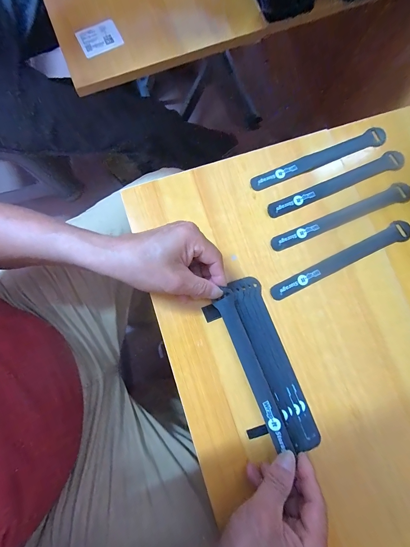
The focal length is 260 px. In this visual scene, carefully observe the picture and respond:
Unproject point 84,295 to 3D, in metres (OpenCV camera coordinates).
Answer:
(-0.180, 0.033, 0.381)

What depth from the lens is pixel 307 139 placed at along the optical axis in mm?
353

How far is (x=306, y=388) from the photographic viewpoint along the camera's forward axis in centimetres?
29.3

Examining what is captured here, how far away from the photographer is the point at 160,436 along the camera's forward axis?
0.382 m

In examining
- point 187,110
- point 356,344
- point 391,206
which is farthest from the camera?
point 187,110

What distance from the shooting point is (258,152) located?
0.350 m

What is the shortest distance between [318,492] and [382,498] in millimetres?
126

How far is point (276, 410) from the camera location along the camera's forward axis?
0.926ft

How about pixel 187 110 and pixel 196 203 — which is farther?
pixel 187 110

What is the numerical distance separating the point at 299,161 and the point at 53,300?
0.402m

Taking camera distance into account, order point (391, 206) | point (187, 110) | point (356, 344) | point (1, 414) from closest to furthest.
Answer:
point (1, 414), point (356, 344), point (391, 206), point (187, 110)

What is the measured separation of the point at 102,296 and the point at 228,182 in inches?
9.81

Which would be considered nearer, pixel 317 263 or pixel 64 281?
pixel 317 263

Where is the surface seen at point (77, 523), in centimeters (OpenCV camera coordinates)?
(-16.1, 31.6, 32.3)

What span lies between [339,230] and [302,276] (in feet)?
0.271

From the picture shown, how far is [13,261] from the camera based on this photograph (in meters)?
0.274

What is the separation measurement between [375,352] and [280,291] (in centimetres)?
13.2

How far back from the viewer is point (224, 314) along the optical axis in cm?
30.3

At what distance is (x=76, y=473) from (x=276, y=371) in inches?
11.46

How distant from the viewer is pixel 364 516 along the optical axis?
297 millimetres

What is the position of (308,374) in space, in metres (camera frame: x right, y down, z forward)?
(0.119, 0.117, 0.294)

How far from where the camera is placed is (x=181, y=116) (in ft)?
2.435
